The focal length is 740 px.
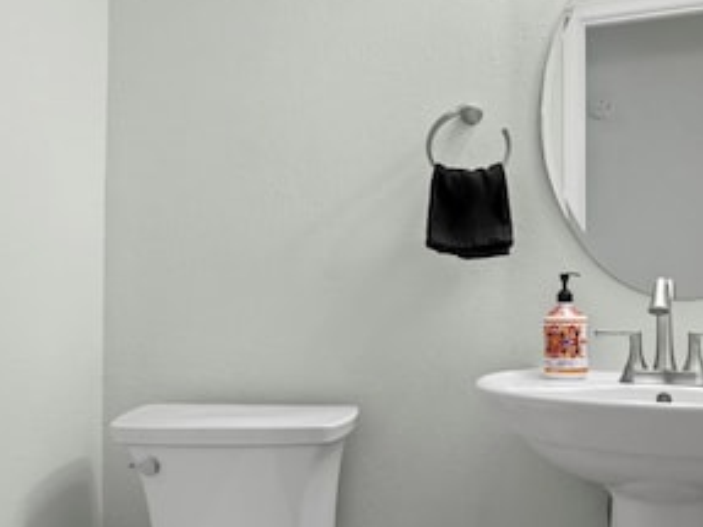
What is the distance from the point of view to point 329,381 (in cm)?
160

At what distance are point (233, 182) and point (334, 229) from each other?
26cm

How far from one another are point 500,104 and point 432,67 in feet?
0.55

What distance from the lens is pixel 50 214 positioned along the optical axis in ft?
5.31

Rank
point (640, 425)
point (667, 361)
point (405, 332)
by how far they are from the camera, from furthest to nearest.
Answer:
point (405, 332) → point (667, 361) → point (640, 425)

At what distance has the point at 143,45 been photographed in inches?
71.1

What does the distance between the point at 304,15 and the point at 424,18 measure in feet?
0.90

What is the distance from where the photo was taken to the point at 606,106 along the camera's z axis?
1445mm

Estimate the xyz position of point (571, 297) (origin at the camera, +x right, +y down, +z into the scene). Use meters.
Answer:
(0.43, 0.07, 1.38)

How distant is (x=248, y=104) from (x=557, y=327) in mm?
861

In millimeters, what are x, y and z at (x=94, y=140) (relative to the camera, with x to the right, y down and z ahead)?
(-576, -275, 1773)

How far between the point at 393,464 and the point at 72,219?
2.89ft

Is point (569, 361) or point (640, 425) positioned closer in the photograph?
point (640, 425)

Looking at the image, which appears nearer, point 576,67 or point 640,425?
point 640,425

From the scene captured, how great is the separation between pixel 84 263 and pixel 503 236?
0.94 metres

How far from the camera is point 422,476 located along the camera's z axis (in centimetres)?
152

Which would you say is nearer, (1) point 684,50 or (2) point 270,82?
(1) point 684,50

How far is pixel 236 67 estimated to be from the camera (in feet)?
5.66

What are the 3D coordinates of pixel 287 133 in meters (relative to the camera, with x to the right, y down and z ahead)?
(-0.13, -0.28, 1.67)

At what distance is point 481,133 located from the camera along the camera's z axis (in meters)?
1.53

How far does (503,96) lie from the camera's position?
59.9 inches

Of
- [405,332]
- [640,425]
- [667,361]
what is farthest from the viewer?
[405,332]

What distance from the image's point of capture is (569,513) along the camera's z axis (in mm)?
1403
